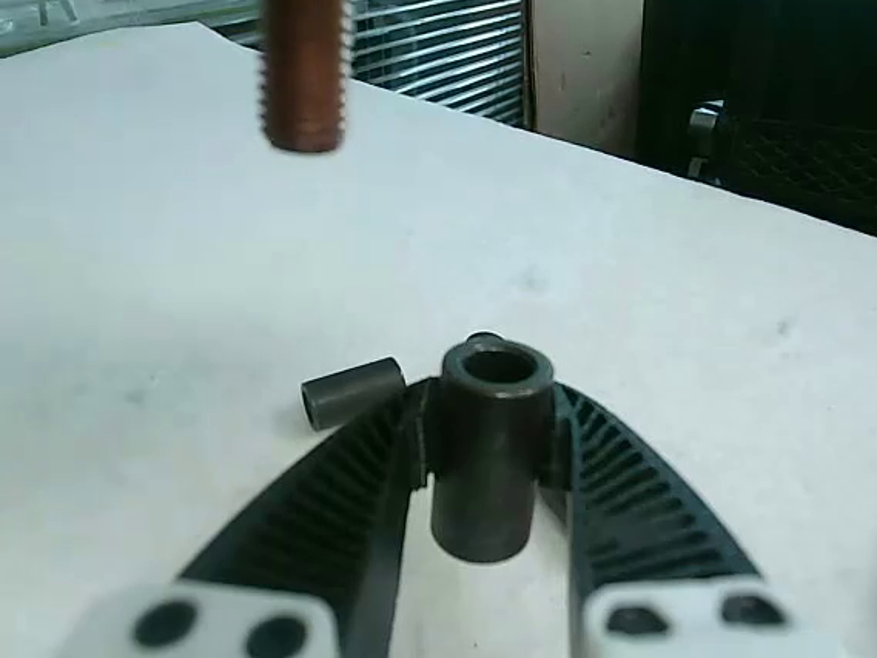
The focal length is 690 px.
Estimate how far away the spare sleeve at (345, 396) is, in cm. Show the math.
Physical size ≈ 3.6 cm
Edges: (306, 408), (403, 379)
Size in the image = √((403 - 306)² + (408 - 379)²) = 101 px
Distance from the camera = focal length × physical size / size in the image = 690 × 3.6 / 101 = 24.6 cm
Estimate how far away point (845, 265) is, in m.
0.39
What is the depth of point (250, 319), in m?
0.29
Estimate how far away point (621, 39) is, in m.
1.55
